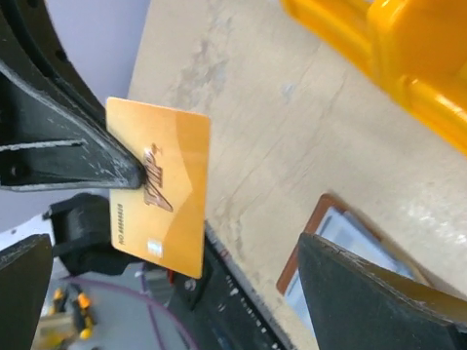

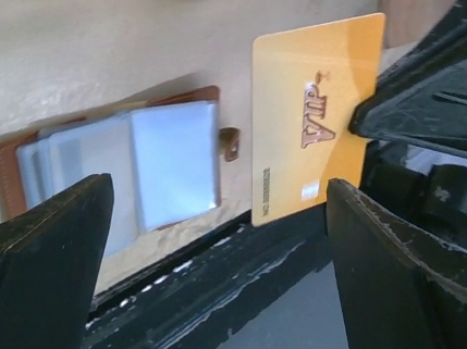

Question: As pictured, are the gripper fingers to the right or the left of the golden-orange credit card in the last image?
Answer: left

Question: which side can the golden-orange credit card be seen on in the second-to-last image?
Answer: left

